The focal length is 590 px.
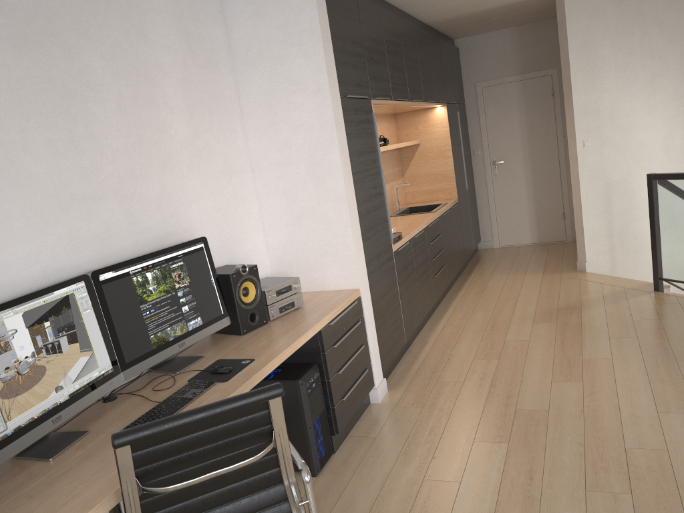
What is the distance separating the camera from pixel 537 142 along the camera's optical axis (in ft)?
24.1

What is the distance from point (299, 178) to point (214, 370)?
1476mm

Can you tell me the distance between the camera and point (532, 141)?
24.2 ft

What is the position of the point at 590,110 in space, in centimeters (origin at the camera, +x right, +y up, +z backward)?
(242, 142, -577)

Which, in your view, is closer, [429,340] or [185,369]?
[185,369]

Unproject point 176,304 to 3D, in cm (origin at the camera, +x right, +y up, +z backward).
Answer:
(-75, -22, -269)

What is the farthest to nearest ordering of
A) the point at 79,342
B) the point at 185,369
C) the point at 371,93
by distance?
the point at 371,93 > the point at 185,369 > the point at 79,342

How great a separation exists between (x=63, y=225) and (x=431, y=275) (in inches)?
138

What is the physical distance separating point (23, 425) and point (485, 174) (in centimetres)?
664

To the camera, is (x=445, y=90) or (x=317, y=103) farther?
(x=445, y=90)

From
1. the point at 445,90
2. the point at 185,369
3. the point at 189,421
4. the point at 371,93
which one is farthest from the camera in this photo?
the point at 445,90

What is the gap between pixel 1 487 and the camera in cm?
183

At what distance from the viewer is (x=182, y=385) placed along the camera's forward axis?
2.46m

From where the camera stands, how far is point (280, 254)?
3.77 meters

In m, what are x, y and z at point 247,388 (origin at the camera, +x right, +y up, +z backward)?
(-0.38, -0.53, -2.38)

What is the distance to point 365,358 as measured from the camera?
3.61 m

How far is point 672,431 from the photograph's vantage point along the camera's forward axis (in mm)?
2908

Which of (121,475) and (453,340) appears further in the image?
(453,340)

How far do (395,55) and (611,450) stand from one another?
10.8 ft

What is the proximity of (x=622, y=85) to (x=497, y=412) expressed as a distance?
4089mm

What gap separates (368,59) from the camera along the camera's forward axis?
411 centimetres

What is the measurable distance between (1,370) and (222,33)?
2384 mm

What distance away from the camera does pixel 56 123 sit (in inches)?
92.2
